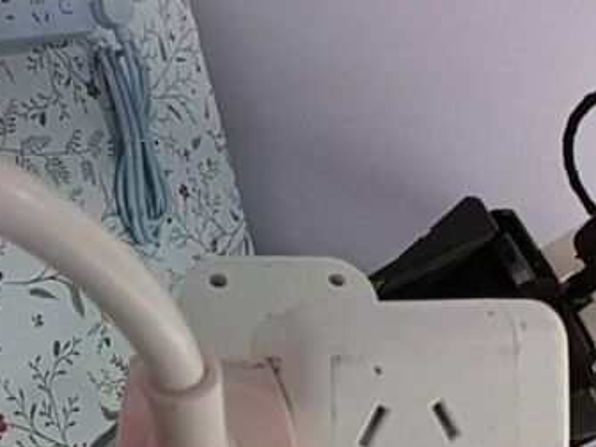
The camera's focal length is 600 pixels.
shallower of the surface at (252, 250) and the surface at (61, 132) = the surface at (61, 132)
the surface at (442, 38) depth value = 70.9 cm
range delta the surface at (531, 194) minus the surface at (311, 330) = 62.1 cm
